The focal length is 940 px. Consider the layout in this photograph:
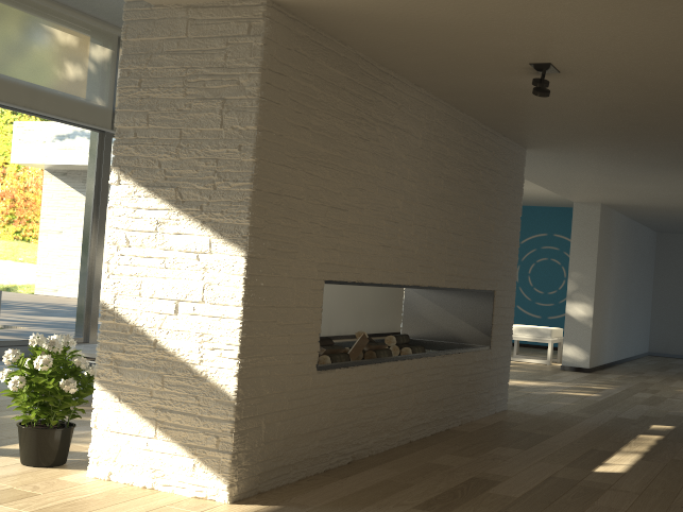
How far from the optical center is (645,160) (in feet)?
23.3

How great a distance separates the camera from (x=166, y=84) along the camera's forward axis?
3.86 meters

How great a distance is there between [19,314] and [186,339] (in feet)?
15.9

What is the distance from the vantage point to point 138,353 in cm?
386

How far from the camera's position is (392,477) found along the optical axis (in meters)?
4.31

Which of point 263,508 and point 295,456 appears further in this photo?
point 295,456

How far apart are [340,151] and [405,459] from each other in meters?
1.61

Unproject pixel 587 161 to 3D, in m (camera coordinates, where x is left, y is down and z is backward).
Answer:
(-1.96, -0.75, -7.41)

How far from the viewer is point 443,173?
5.51 metres

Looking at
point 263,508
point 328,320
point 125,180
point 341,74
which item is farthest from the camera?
point 328,320

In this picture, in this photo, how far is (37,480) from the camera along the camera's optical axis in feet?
12.5

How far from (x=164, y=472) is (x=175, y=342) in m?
0.52

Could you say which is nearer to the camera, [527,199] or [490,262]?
[490,262]

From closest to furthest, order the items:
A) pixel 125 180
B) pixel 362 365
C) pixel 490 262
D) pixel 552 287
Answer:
pixel 125 180 → pixel 362 365 → pixel 490 262 → pixel 552 287

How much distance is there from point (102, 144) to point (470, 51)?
545 cm

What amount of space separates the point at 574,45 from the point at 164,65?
67.1 inches

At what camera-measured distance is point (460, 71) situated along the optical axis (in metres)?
4.63

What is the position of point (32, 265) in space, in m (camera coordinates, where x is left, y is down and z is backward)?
(2.64, 0.08, -8.23)

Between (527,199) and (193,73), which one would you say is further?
(527,199)

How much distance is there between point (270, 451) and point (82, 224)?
539 cm

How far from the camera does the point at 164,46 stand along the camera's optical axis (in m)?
3.88

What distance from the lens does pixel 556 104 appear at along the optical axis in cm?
524

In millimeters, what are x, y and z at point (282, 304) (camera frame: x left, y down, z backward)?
(244, 199, -3897)
